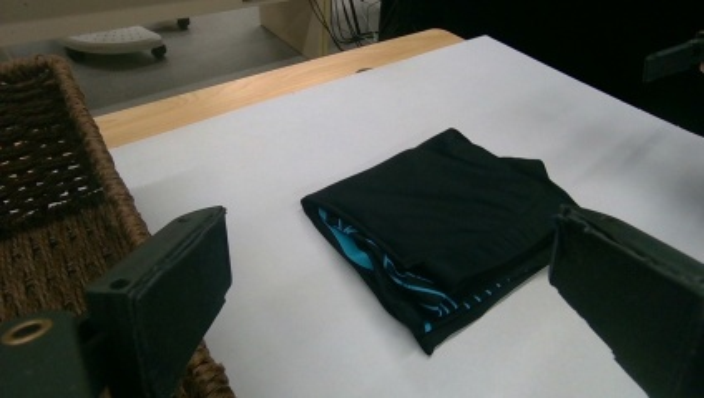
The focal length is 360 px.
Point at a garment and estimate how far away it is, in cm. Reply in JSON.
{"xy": [435, 221], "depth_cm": 28.4}
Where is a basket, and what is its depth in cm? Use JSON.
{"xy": [72, 224], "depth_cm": 27.3}
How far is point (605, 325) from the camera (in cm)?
7.5
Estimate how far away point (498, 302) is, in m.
0.270
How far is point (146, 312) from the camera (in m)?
0.061
